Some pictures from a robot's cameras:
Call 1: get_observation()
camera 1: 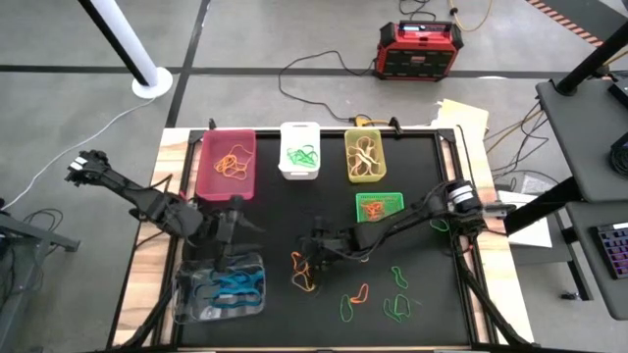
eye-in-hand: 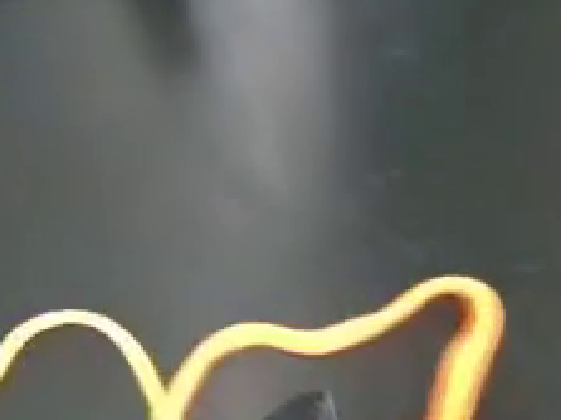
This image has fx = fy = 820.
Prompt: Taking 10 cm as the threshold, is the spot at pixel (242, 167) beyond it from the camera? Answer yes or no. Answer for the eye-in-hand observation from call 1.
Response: yes

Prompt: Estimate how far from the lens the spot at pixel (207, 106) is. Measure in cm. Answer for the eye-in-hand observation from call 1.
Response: 19.2 cm

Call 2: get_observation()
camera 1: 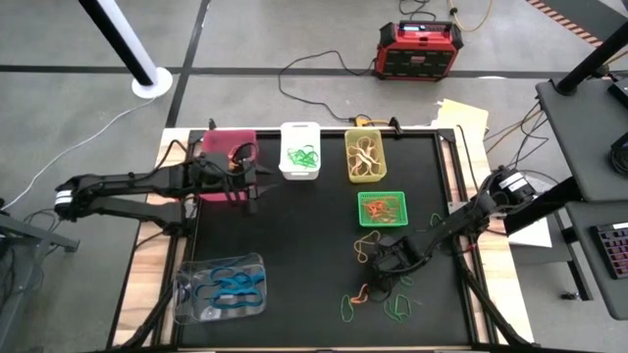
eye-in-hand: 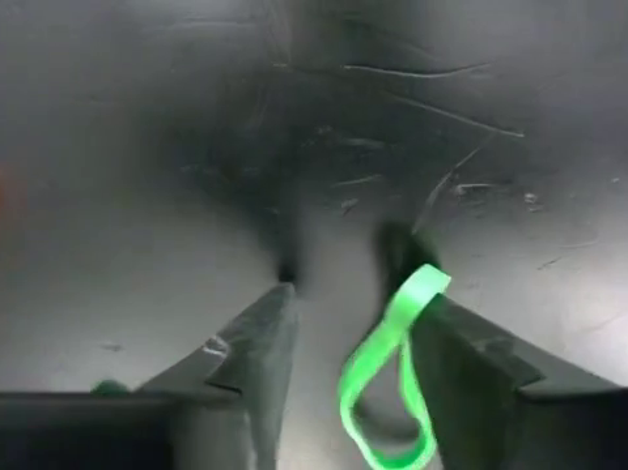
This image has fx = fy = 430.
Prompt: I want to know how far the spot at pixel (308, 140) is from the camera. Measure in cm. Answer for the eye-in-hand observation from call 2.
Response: 9.4 cm

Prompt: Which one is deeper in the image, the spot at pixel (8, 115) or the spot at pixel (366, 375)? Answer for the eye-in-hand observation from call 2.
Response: the spot at pixel (366, 375)

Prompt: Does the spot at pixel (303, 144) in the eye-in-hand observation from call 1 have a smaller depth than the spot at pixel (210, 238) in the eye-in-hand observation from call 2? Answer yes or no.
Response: no

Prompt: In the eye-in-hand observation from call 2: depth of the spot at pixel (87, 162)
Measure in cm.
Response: 10.1 cm

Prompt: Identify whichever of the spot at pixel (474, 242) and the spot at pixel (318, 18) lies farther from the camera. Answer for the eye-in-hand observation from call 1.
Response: the spot at pixel (318, 18)

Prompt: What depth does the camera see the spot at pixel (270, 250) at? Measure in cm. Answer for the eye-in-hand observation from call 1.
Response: 17.6 cm

